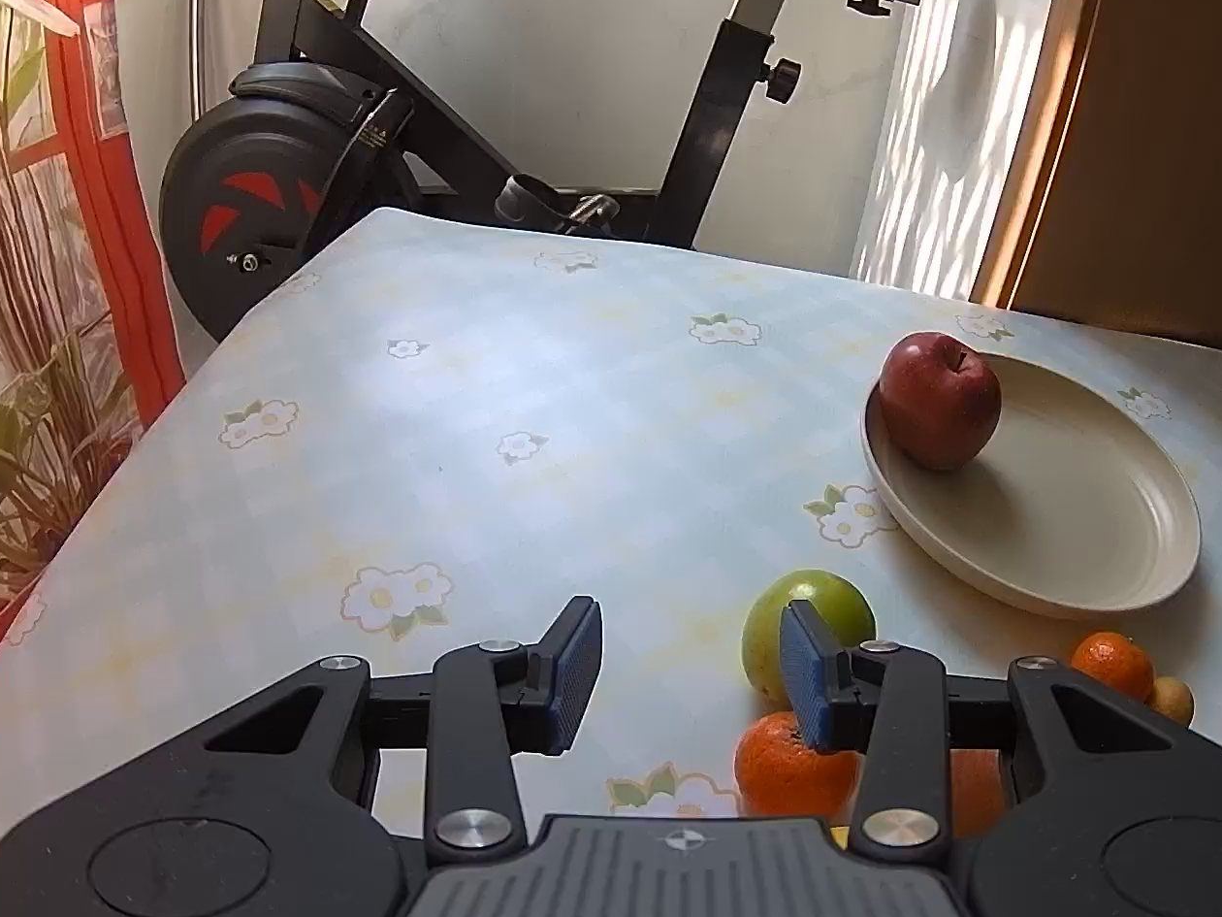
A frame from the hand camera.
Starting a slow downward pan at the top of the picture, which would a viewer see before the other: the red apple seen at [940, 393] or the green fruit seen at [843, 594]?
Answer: the red apple
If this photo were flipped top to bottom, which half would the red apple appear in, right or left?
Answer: right
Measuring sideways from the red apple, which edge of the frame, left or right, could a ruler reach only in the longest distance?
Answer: left
